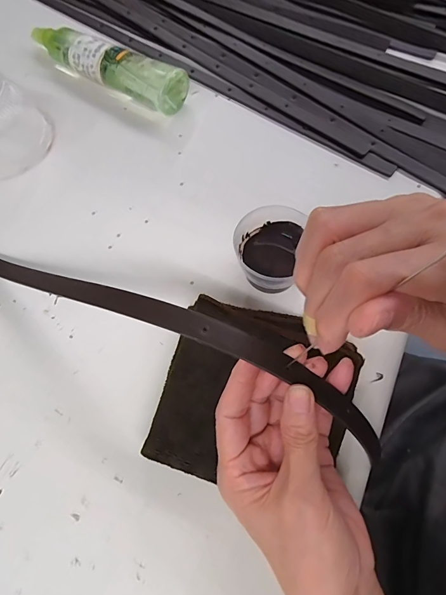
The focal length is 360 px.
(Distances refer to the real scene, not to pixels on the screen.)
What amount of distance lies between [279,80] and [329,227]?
1.098 ft

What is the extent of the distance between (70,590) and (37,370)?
0.15 metres

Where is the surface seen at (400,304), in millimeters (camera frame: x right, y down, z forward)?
(67, 3, 136)

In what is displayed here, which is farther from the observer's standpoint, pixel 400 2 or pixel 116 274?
pixel 400 2

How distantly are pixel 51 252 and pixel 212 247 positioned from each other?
149mm

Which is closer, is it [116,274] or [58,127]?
[116,274]

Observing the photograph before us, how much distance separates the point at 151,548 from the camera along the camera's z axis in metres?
0.24

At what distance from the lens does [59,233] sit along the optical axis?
0.34 m

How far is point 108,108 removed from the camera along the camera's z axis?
0.41m

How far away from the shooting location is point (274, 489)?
0.19 metres

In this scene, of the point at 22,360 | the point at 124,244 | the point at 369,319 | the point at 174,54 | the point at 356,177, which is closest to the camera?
the point at 369,319

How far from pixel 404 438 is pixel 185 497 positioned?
0.908 ft

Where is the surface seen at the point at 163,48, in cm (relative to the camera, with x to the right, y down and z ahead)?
(-7.4, -31.0, 44.6)

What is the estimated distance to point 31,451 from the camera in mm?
262

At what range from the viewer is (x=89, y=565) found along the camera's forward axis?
233 mm

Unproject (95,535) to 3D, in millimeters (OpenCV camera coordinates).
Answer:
(-87, 161, 240)

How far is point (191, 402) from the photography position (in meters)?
0.25

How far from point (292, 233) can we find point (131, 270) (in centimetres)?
14.5

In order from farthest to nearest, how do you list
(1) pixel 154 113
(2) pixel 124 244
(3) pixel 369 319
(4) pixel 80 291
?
(1) pixel 154 113, (2) pixel 124 244, (4) pixel 80 291, (3) pixel 369 319

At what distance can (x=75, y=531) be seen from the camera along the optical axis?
0.24m

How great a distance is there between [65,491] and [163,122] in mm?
366

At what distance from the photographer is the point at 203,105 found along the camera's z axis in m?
0.41

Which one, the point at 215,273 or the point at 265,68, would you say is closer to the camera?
the point at 215,273
